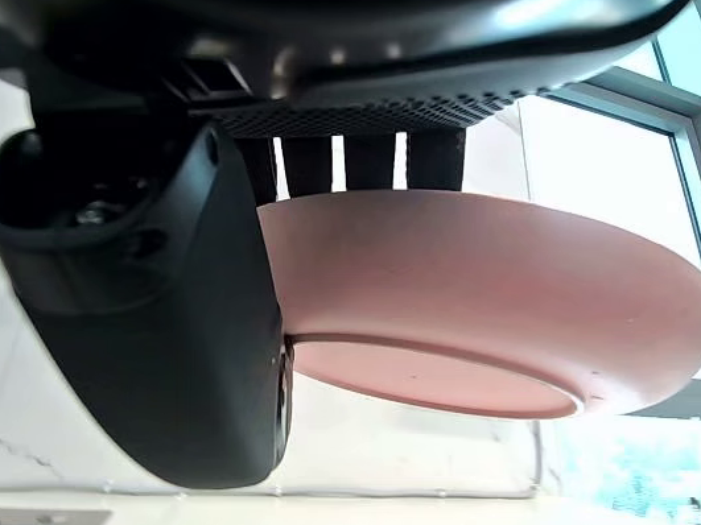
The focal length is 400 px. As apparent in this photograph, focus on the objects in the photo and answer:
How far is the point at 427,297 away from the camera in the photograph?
9.1cm

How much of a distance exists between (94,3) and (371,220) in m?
0.06

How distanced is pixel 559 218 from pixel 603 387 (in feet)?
0.18

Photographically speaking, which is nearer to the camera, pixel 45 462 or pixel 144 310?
pixel 144 310

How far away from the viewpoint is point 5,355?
489 millimetres

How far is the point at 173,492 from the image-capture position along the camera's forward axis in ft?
1.69

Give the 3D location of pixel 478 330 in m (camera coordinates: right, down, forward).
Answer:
(0.030, 0.016, 0.094)

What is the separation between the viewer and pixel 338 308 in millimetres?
97

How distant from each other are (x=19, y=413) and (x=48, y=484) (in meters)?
0.09

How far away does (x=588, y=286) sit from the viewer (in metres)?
0.09

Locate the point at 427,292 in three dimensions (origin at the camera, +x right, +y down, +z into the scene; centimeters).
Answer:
(1.7, 0.7, 9.1)

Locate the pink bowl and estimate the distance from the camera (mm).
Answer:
(489, 310), 91 mm

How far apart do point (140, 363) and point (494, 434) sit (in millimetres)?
768

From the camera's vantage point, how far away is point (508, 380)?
16.6cm

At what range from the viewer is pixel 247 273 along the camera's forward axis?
0.07m

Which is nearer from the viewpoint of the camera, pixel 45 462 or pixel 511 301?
pixel 511 301

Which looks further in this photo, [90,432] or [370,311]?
[90,432]

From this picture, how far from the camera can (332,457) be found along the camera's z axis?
595 mm
